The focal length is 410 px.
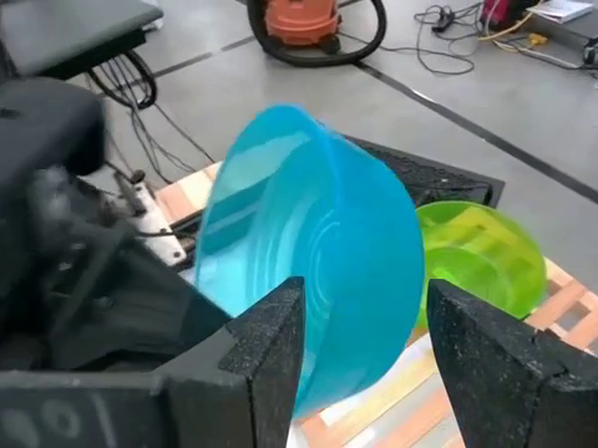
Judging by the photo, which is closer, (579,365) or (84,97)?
(579,365)

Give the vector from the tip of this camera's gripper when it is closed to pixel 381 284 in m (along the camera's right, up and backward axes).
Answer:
(0.006, 0.001, -0.012)

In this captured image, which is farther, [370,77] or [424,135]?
[370,77]

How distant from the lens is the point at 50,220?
12.8cm

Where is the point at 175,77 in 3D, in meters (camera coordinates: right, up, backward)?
(-0.889, 1.057, -2.998)

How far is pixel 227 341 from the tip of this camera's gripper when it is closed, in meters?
0.05

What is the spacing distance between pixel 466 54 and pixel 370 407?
319.7 centimetres

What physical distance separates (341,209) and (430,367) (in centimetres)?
23.5

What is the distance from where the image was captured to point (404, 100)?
257.4cm

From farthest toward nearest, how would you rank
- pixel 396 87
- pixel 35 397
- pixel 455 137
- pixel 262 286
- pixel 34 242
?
1. pixel 396 87
2. pixel 455 137
3. pixel 262 286
4. pixel 34 242
5. pixel 35 397

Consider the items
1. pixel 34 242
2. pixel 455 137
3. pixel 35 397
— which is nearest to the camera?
pixel 35 397

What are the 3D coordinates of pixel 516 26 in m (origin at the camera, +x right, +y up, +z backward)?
(1.635, 1.488, -2.915)

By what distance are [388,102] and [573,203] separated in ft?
4.11

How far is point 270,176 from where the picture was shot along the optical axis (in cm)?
19.2

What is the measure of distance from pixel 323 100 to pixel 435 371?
8.300 ft

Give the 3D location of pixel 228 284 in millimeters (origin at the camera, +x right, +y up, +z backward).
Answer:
(-34, -29, -201)

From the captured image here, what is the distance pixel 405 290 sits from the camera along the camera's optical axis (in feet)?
0.40

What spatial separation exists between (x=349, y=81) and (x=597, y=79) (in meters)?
1.67

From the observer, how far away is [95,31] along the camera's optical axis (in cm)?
86.4

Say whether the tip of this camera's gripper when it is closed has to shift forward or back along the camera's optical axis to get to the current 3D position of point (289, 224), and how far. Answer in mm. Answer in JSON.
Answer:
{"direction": "forward", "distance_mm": 82}

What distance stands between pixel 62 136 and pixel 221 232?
89mm

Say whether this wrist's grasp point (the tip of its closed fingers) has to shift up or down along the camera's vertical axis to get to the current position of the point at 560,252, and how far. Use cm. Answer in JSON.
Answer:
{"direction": "down", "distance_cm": 10.2}

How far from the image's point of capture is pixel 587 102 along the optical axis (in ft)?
7.82

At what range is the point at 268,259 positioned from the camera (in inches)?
7.73

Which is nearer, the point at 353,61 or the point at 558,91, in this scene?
the point at 558,91

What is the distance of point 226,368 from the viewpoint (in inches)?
2.45

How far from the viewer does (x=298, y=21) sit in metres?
2.99
